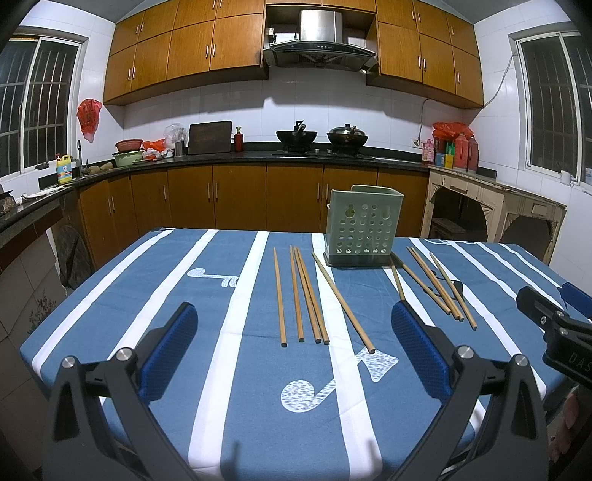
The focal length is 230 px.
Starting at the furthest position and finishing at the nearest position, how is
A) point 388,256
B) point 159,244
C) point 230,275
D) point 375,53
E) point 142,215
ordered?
point 142,215
point 375,53
point 159,244
point 388,256
point 230,275

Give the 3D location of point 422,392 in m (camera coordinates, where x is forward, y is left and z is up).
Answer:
(0.178, -0.131, -0.157)

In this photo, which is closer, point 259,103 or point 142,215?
point 142,215

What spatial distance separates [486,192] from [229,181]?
1.540 m

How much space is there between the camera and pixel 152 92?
5.083 feet

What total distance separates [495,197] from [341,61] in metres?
1.527

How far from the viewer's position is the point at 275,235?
550 millimetres

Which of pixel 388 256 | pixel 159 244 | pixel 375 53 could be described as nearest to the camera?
pixel 388 256

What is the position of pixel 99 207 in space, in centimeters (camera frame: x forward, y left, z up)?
(115.2, 132.9, 22.3)

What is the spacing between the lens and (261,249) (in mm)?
485

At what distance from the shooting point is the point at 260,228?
1644 mm

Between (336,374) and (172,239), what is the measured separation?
0.469 m

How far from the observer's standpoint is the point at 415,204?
1541 mm

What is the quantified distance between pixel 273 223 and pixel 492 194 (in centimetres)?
136.8

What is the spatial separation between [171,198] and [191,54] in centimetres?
120.1

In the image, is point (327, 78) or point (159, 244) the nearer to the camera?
point (159, 244)

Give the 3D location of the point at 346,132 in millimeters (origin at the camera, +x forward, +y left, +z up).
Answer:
(1559, -367, 791)

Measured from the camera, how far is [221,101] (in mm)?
1773

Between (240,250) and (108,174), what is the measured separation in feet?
4.925

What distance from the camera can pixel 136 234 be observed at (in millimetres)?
1630

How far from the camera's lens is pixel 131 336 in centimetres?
22.3

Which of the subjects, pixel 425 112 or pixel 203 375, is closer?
pixel 203 375

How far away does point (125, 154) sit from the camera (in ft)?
5.335
